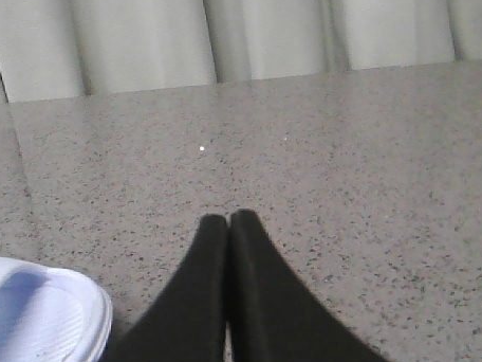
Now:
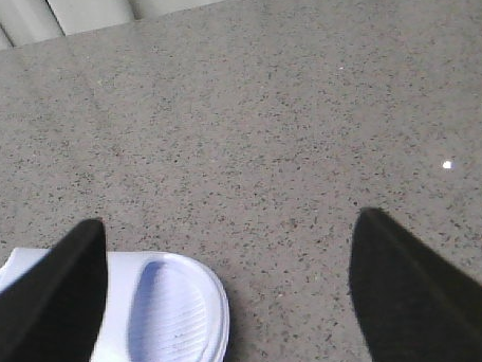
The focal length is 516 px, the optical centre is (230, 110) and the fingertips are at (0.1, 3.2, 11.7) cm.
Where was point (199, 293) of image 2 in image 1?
[80, 306]
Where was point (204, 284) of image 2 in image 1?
[88, 295]
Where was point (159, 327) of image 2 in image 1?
[21, 348]
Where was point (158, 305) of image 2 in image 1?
[24, 323]
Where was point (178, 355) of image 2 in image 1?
out of view
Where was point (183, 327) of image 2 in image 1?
[49, 345]
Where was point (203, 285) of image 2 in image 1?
[87, 296]
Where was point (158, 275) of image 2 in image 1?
[35, 294]
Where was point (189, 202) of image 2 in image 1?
[96, 238]
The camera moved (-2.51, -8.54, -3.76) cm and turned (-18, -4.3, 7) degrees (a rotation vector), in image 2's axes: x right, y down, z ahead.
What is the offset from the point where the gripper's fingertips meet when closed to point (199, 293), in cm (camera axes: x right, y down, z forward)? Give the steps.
In image 1: (80, 306)
Lens distortion: small
Without the rotation = (80, 306) rotated by (18, 4.3, -7) degrees = (143, 147)
Parallax in y = 147 - 293 = -146 px
Pixels from centre = 147 - 110 = 37 px
Depth = (focal length * move down - pixels from centre * move ahead) / parallax = (516 * (-8.54) - 37 * (-3.76)) / (-146) = (-4406.64 - (-139.12)) / (-146) = -4267.52 / (-146) = 29.2 cm
Right of the camera ≈ -1.7 cm
Down from the camera ≈ 10.2 cm
From the fingertips = (right, down, depth) - fingertips = (-1.7, 10.2, 29.2) - (0.1, 3.2, 11.7) = (-1.8, 7.0, 17.5) cm
Between the fingers? no
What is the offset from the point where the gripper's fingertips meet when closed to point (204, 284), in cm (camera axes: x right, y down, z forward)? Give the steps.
In image 1: (88, 295)
Lens distortion: small
Without the rotation = (88, 295) rotated by (18, 4.3, -7) degrees = (149, 137)
Parallax in y = 137 - 284 = -147 px
Pixels from centre = 137 - 110 = 27 px
Depth = (focal length * move down - pixels from centre * move ahead) / parallax = (516 * (-8.54) - 27 * (-3.76)) / (-147) = (-4406.64 - (-101.52)) / (-147) = -4305.12 / (-147) = 29.3 cm
Right of the camera = (x - centre x) * depth / focal length = (204 - 230) * 29.3 / 516 = -1.5 cm
Down from the camera = (y - centre y) * depth / focal length = (284 - 110) * 29.3 / 516 = 9.9 cm
From the fingertips = (right, down, depth) - fingertips = (-1.5, 9.9, 29.3) - (0.1, 3.2, 11.7) = (-1.6, 6.7, 17.6) cm
Between the fingers? no
